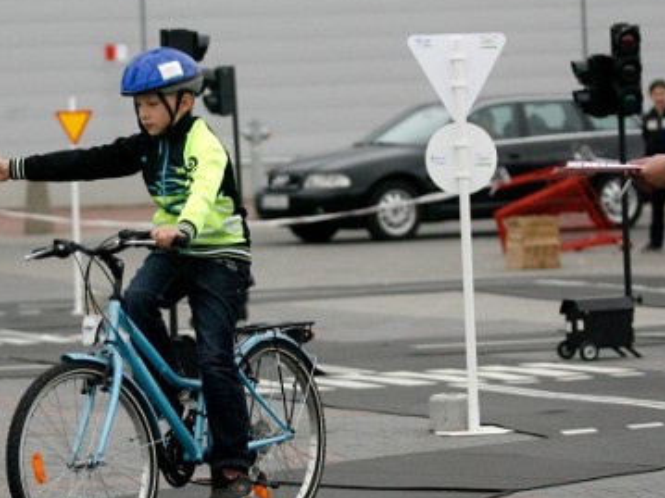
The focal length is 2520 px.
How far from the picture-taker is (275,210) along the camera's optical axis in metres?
33.5

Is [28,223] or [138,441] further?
[28,223]

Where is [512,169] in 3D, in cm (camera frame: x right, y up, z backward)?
(232, 103, -3264)

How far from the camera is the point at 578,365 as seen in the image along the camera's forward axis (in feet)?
58.1

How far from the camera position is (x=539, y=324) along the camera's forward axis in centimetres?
2146

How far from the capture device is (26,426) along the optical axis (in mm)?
9003

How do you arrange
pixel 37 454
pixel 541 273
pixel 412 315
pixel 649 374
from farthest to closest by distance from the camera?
1. pixel 541 273
2. pixel 412 315
3. pixel 649 374
4. pixel 37 454

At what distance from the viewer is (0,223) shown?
39.7 meters

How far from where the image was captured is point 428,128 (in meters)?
33.5

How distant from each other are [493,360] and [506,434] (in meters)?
4.93

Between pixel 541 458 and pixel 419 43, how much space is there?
2761mm

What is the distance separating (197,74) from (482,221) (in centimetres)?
2745

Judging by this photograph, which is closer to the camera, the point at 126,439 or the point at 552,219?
the point at 126,439

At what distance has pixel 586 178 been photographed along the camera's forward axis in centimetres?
3174

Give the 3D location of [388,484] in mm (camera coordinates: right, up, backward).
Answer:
(248, -1052, -11274)

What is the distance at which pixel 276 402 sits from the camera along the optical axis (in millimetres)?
10193

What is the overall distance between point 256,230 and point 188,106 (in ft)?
87.5

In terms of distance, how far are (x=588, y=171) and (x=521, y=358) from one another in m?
9.45

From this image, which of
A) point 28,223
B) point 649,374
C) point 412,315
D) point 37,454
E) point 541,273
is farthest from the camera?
point 28,223

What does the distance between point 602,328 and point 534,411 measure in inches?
143

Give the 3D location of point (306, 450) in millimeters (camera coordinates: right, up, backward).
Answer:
(-106, -825, -10291)

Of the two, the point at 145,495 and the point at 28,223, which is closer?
the point at 145,495

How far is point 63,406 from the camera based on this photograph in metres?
9.15
